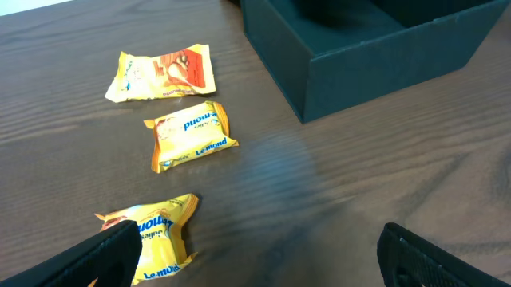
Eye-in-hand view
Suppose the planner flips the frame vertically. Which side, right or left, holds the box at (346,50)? Right
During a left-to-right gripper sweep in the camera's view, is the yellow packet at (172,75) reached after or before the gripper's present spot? Before
